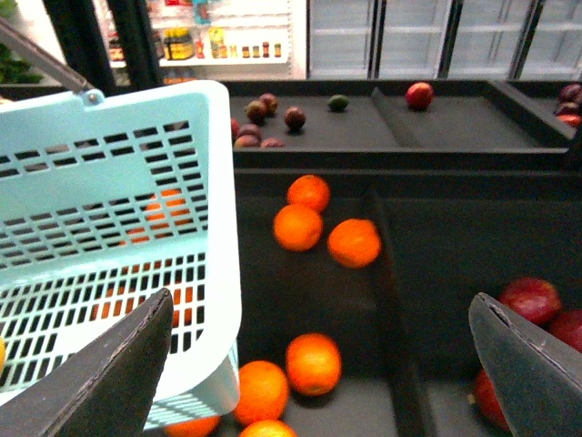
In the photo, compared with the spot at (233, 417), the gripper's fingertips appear higher.
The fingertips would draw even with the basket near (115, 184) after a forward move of 28.4 cm.
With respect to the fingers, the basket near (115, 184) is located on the left.
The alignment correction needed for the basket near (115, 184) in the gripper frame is 20.0 cm to the left and 9.1 cm down.
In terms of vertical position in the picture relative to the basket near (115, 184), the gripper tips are further down.
